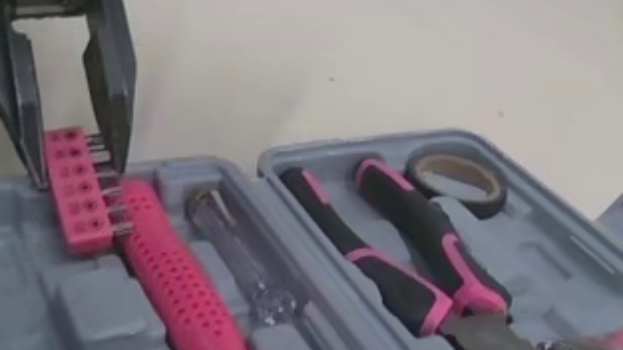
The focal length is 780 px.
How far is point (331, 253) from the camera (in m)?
0.280
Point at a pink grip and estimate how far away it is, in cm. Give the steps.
Location: (202, 325)
Opposite edges: (148, 298), (203, 268)
Size in pixels = sqrt((203 - 148)^2 + (298 - 268)^2) = 63 px
Actual size: about 2.1 cm
Depth = focal length * actual size / size in pixels = 780 * 2.1 / 63 = 26.0 cm
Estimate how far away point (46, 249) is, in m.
0.278
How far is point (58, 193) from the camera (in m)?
0.271
